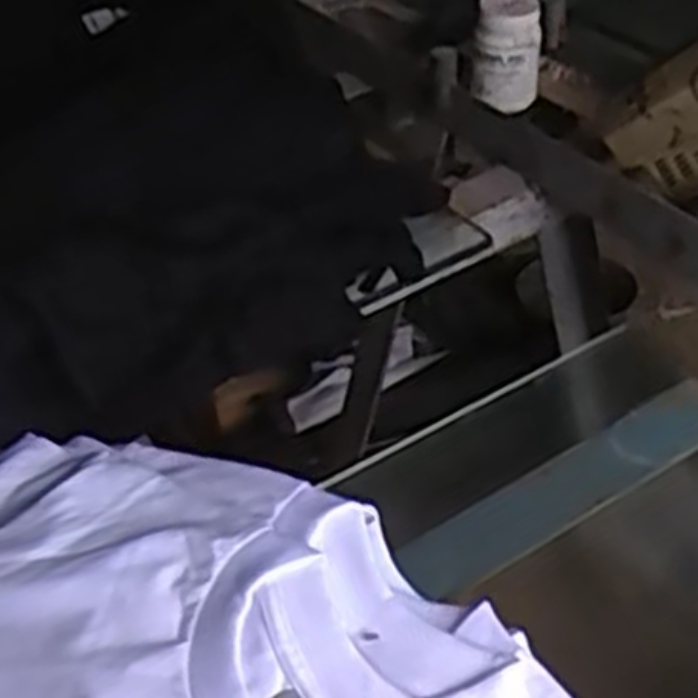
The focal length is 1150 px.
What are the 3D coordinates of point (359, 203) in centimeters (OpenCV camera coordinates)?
(0.7, -10.9, 87.0)

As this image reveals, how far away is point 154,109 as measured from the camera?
31.41 inches

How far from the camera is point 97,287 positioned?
78.5cm

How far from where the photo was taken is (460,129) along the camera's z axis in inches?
48.90

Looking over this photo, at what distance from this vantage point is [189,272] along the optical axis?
820mm

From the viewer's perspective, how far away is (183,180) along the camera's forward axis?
77.9cm

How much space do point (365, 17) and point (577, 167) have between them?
0.45 m

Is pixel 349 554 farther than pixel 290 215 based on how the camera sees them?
No

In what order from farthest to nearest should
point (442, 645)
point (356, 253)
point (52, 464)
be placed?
point (356, 253) → point (52, 464) → point (442, 645)

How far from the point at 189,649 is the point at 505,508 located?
0.26m

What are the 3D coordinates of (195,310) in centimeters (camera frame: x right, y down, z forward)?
(-11.3, -2.8, 84.0)

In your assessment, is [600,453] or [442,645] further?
[600,453]

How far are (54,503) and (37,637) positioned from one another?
3.58 inches

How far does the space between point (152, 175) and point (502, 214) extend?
1.388ft

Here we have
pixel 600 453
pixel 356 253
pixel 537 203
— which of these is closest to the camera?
pixel 600 453

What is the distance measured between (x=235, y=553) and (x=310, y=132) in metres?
0.34

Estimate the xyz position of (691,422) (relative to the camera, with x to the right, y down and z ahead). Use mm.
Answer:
(230, 50, 785)

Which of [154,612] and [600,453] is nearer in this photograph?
[154,612]

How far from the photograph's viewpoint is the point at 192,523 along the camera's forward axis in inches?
24.52

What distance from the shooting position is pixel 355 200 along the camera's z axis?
0.87 m

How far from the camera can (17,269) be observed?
75.8cm

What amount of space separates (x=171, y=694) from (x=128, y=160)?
381mm

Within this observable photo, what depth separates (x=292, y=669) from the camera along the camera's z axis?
55.2 centimetres
